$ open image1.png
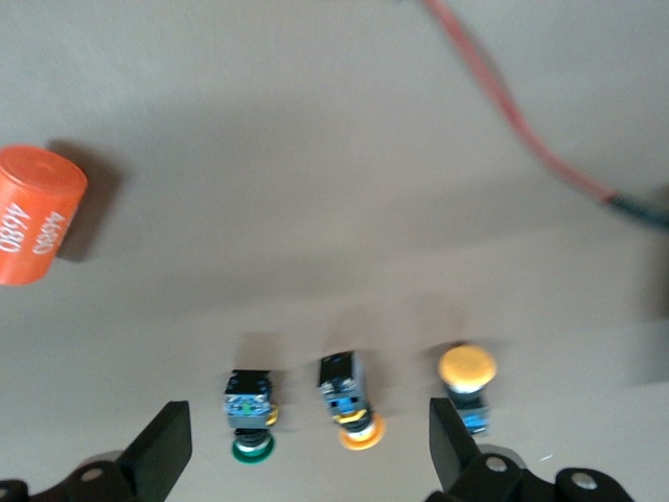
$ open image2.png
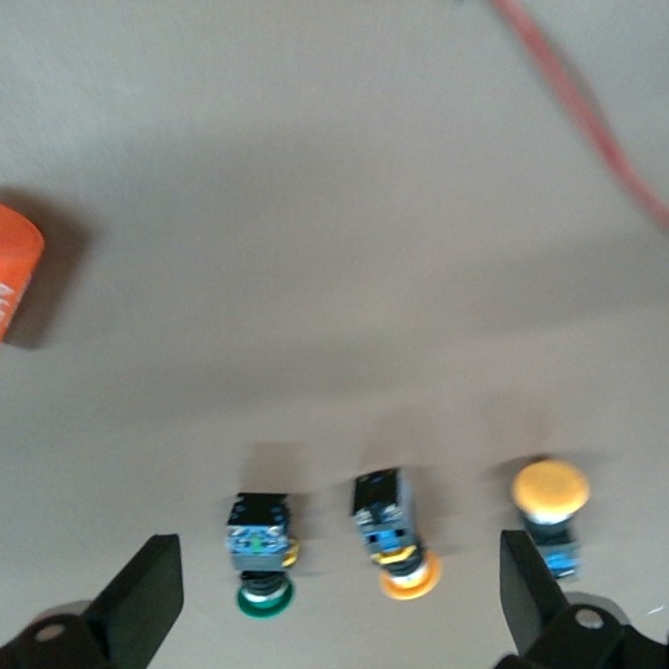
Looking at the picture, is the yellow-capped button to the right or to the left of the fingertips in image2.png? Right
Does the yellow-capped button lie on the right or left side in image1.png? Right
